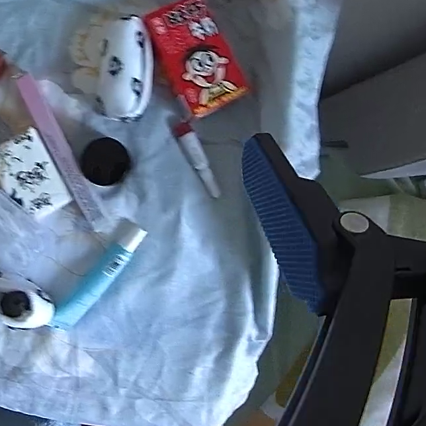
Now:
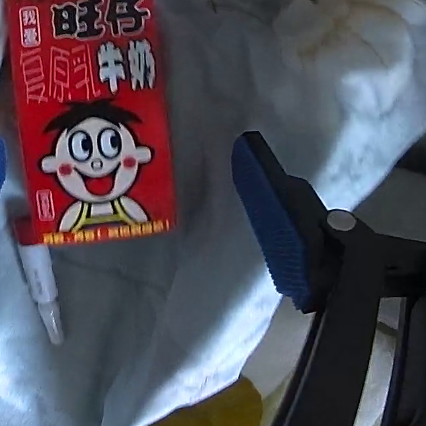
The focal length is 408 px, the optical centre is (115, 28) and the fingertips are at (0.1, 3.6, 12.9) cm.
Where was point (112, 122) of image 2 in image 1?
[206, 51]
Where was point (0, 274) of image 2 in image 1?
[176, 163]
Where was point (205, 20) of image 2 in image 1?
[227, 7]
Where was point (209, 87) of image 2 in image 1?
[240, 35]
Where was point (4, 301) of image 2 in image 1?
[182, 181]
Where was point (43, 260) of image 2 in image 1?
[195, 140]
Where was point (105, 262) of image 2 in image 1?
[225, 137]
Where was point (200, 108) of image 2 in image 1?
[240, 46]
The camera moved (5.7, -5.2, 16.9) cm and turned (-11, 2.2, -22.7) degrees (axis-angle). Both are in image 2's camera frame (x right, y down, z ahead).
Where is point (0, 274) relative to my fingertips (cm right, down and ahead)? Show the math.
In image 1: (176, 163)
Lens distortion: too large to triangulate
Depth ≈ 14.0 cm
Right of the camera ≈ -4.7 cm
Down from the camera ≈ 10.0 cm
Offset = (right, down, depth) − fingertips = (-4.7, 10.0, 14.0) − (0.1, 3.6, 12.9) = (-4.8, 6.4, 1.1) cm
If I closed now, would that point be between the fingertips? no
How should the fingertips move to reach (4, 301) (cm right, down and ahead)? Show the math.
In image 1: (182, 181)
Lens distortion: too large to triangulate
Depth ≈ 13.9 cm
Right of the camera ≈ -4.7 cm
Down from the camera ≈ 11.5 cm
Offset = (right, down, depth) − fingertips = (-4.7, 11.5, 13.9) − (0.1, 3.6, 12.9) = (-4.8, 7.9, 1.0) cm
If I closed now, would that point be between the fingertips? no
